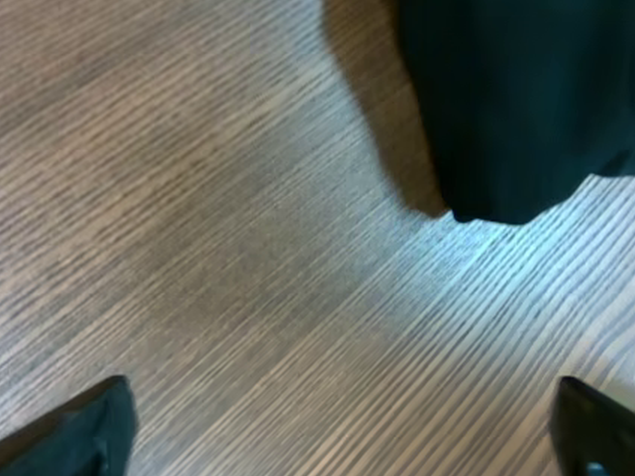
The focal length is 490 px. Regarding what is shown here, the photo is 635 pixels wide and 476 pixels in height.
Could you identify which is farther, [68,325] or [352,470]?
[352,470]

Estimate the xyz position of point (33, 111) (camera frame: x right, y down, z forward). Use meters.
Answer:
(-0.097, -0.043, 0.171)

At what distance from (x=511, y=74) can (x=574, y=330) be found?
0.562ft

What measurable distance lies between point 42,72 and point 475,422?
26.1 centimetres

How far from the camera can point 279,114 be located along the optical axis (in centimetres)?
20.7

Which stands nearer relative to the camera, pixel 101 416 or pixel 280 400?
pixel 101 416

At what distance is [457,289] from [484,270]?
0.069 feet

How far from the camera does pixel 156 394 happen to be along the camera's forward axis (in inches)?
7.68

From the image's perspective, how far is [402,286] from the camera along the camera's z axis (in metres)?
0.239

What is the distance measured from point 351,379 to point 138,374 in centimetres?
9.5

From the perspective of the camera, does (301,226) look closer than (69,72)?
No

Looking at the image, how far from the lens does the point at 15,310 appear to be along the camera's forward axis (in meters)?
0.173

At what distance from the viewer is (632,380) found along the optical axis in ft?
1.076

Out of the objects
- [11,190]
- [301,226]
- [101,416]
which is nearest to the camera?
[101,416]

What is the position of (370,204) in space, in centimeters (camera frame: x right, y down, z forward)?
(2.5, -1.6, 22.8)

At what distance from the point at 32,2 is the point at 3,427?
146 millimetres

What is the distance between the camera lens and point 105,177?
181 millimetres

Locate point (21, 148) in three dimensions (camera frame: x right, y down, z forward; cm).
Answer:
(-10.0, -3.0, 17.0)

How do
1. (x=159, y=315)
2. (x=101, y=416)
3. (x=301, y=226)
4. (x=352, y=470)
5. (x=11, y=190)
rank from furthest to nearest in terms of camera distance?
1. (x=352, y=470)
2. (x=301, y=226)
3. (x=159, y=315)
4. (x=11, y=190)
5. (x=101, y=416)

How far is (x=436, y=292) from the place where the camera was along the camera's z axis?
249 millimetres

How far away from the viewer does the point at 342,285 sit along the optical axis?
0.740 feet

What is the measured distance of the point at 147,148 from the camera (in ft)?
0.611

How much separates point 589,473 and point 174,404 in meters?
0.159
